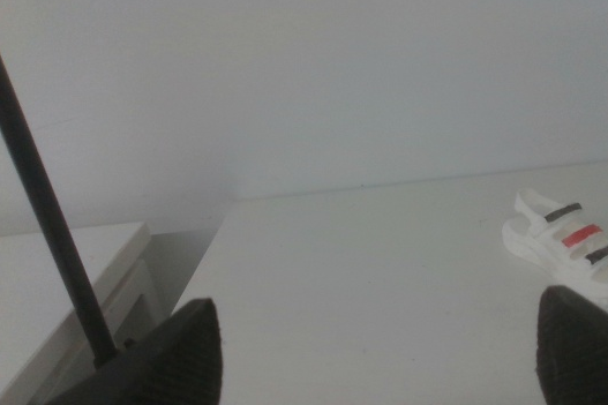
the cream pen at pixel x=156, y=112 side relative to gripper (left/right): Not visible.
